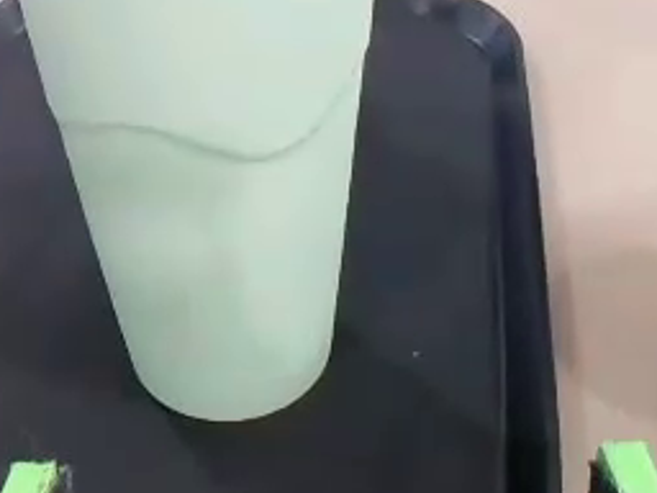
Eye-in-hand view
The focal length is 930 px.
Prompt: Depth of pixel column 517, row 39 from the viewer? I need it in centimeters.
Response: 41.4

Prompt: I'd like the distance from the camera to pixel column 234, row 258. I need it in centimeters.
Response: 22.7

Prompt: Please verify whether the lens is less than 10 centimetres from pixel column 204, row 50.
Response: no

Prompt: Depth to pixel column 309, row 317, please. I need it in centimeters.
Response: 26.3

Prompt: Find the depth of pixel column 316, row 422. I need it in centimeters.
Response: 28.0

